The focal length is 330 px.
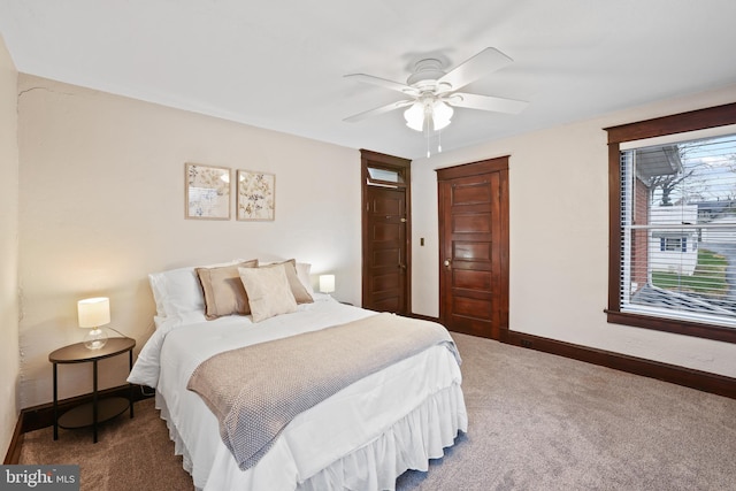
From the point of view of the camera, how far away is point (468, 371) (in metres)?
3.15

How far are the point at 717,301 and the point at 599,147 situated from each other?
1.64m

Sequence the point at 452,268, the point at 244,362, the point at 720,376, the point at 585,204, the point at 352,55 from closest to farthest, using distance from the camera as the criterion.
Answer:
1. the point at 244,362
2. the point at 352,55
3. the point at 720,376
4. the point at 585,204
5. the point at 452,268

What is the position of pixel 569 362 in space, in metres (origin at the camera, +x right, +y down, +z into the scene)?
(2.06, 1.20, 3.33)

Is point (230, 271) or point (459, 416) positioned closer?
point (459, 416)

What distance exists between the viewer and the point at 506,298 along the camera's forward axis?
3.95m

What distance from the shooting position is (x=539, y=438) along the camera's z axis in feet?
6.93

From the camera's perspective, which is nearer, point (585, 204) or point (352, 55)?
point (352, 55)

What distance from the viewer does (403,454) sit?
5.77 feet

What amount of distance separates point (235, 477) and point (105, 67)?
2.68 metres

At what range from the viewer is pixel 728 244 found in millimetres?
2621

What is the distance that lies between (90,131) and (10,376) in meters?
1.74

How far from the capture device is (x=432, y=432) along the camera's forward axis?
1910 mm

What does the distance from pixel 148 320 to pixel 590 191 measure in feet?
14.1

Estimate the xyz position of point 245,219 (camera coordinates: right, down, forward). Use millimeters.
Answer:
(-1245, -269, 3314)

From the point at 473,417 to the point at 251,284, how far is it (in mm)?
1935

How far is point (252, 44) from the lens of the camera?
6.54ft

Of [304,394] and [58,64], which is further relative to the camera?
[58,64]

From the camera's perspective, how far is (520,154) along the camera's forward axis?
3811 mm

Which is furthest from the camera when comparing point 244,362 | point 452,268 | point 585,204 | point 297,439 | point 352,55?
point 452,268

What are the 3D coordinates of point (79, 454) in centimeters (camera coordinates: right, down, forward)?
(-175, 127, 198)

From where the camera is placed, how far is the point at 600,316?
3.27 metres

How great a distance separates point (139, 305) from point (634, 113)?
4698 millimetres
